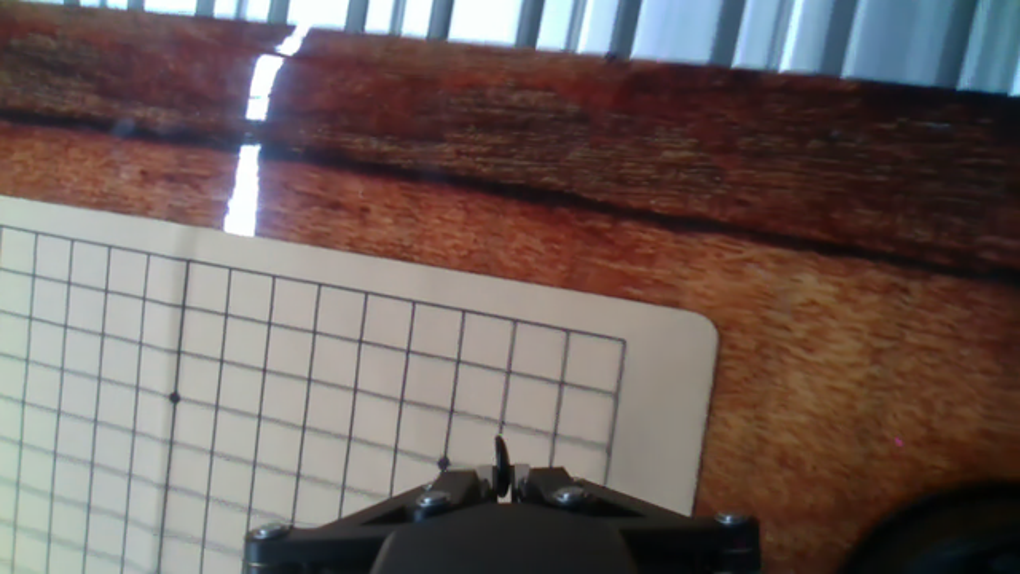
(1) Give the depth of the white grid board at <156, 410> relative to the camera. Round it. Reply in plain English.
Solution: From where the picture was taken, the white grid board at <156, 410> is about 0.36 meters away.
